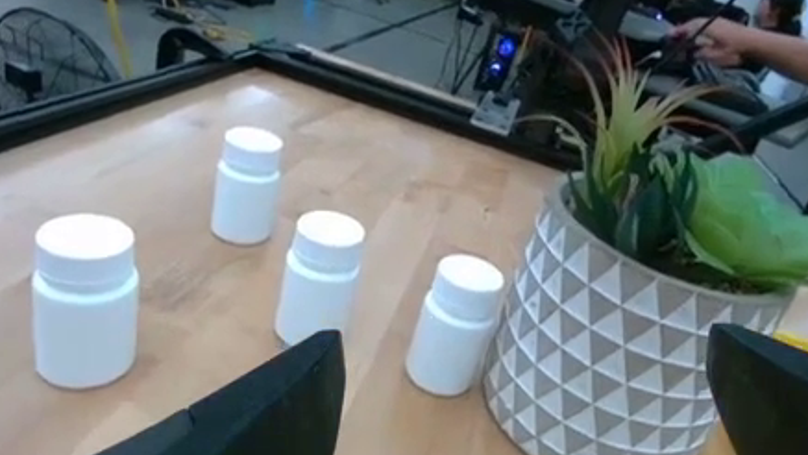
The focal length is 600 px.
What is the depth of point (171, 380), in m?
0.288
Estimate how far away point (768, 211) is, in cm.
26.4
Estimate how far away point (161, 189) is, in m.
0.435
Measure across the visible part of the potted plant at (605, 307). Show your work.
Real size ≈ 16.9 cm
Endpoints: (514, 441), (706, 161)
Size in pixels = √((706 - 514)² + (441 - 161)²) = 340 px
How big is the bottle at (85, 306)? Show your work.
Real size ≈ 7.7 cm
Endpoints: (85, 215), (85, 387)
Size in pixels = 387 - 215 = 172 px
